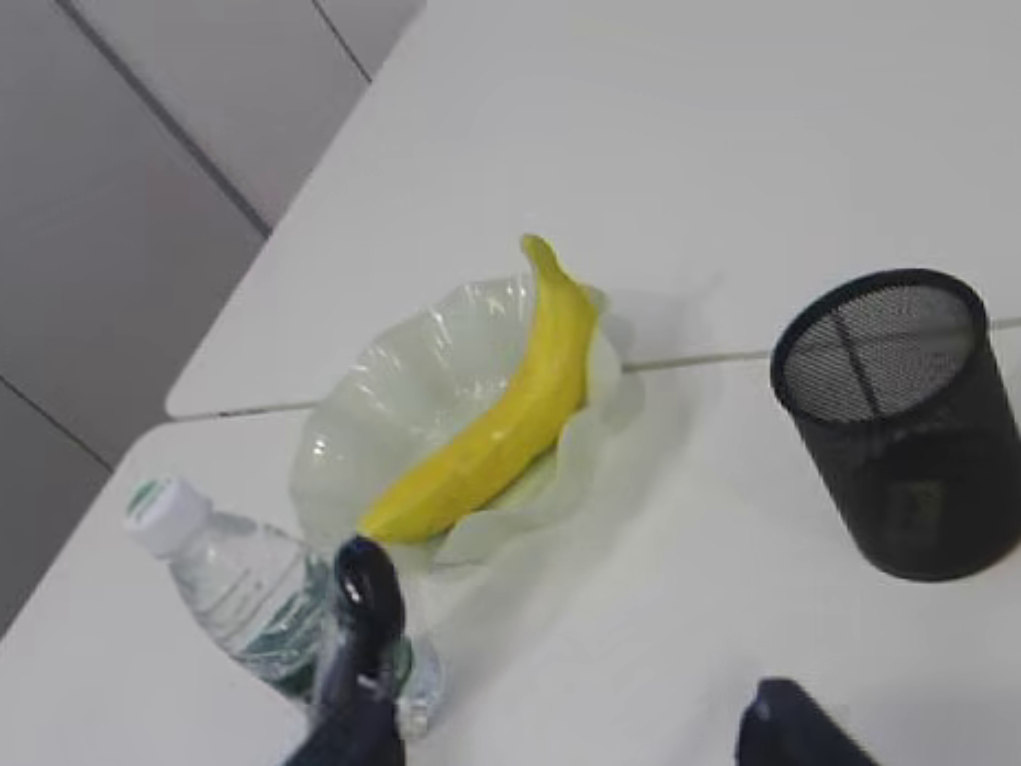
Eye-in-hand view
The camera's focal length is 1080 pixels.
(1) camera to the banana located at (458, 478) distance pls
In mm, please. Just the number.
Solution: 607
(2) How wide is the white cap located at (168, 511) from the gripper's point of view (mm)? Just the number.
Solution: 30
